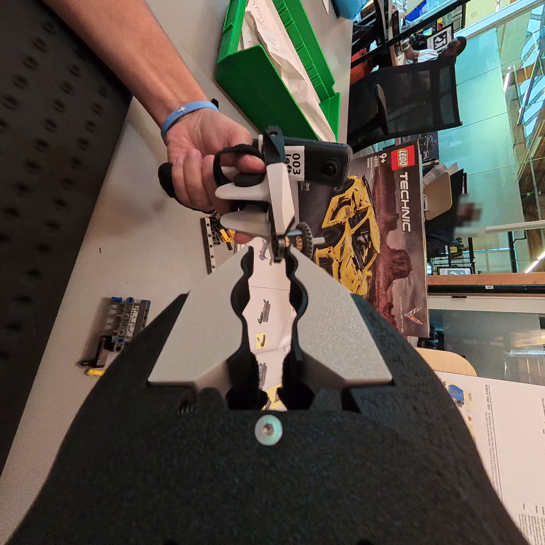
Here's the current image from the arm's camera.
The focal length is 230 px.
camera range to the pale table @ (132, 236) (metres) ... 0.268
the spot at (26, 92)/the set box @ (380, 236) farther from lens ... set box @ (380, 236)
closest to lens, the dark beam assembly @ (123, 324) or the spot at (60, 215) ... spot at (60, 215)
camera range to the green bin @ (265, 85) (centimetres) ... 36.6
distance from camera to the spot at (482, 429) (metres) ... 0.422
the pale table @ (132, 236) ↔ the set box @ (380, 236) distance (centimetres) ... 44.2
